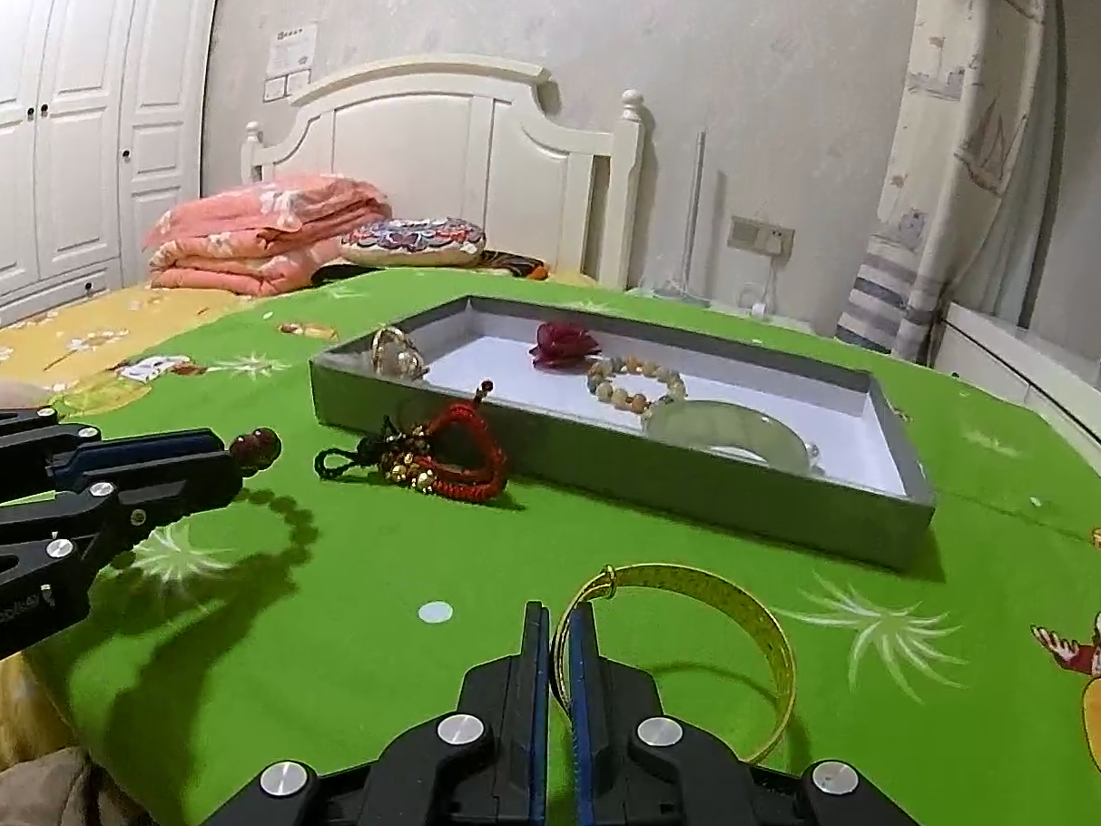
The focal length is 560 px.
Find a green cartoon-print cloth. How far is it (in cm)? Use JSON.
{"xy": [260, 632], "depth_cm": 15.1}
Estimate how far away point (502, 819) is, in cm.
6.4
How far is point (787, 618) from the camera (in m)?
0.17
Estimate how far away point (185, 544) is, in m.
0.18
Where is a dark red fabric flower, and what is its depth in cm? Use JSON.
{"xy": [563, 345], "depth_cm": 34.5}
